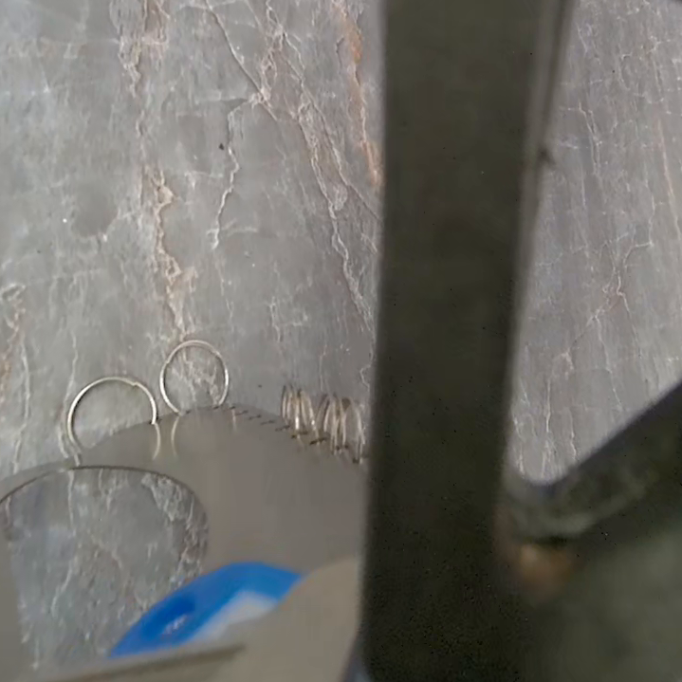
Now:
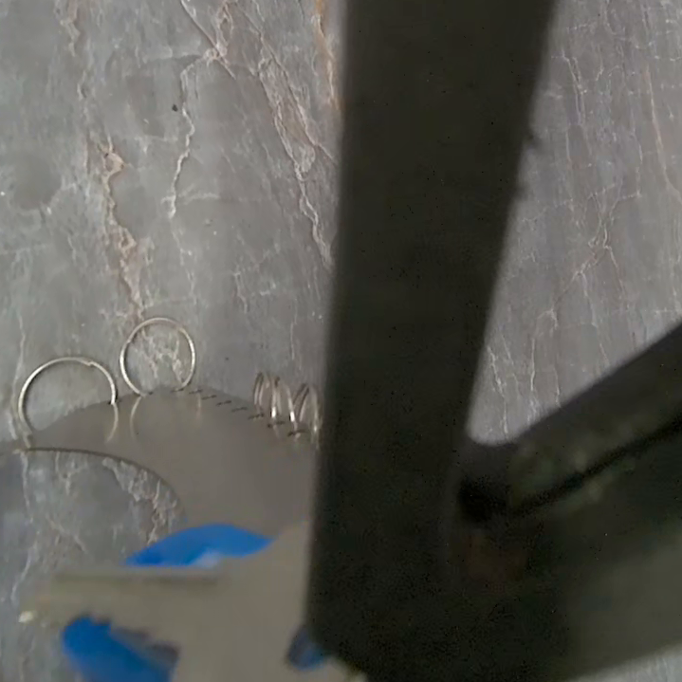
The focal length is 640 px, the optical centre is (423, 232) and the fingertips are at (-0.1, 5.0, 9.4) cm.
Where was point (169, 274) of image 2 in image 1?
[210, 302]
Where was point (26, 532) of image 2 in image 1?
[68, 545]
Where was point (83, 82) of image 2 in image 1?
[141, 121]
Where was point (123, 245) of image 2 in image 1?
[170, 272]
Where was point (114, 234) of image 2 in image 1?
[162, 262]
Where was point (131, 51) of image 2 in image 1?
[184, 93]
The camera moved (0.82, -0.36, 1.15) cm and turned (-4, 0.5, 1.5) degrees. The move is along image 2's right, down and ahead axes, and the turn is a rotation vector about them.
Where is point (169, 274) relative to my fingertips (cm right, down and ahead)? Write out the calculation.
Same point in image 1: (210, 302)
Lens distortion: small
Without the rotation = (210, 302) rotated by (4, -0.5, -1.5) degrees = (206, 263)
Disparity in x = 206 − 169 = 37 px
Pixels from centre = 206 − 423 = -217 px
Depth = (focal length × move right − pixels from centre × move ahead) / disparity = (640 × 0.82 − (-217) × 1.15) / 37 = (524.8 − (-249.55)) / 37 = 774.35 / 37 = 20.9 cm
Right of the camera = (x − centre x) × depth / focal length = (169 − 423) × 20.9 / 640 = -8.3 cm
Down from the camera = (y − centre y) × depth / focal length = (274 − 232) × 20.9 / 640 = 1.4 cm
Offset = (right, down, depth) − fingertips = (-8.3, 1.4, 20.9) − (-0.1, 5.0, 9.4) = (-8.2, -3.6, 11.5) cm
Between the fingers? no
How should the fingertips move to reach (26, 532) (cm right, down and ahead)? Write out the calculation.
Same point in image 1: (68, 545)
Lens distortion: small
Without the rotation = (68, 545) rotated by (4, -0.5, -1.5) degrees = (79, 502)
Disparity in x = 79 − 26 = 53 px
Pixels from centre = 79 − 423 = -344 px
Depth = (focal length × move right − pixels from centre × move ahead) / disparity = (640 × 0.82 − (-344) × 1.15) / 53 = (524.8 − (-395.6)) / 53 = 920.4 / 53 = 17.4 cm
Right of the camera ≈ -10.8 cm
Down from the camera ≈ 7.7 cm
Offset = (right, down, depth) − fingertips = (-10.8, 7.7, 17.4) − (-0.1, 5.0, 9.4) = (-10.7, 2.7, 8.0) cm
Between the fingers? no
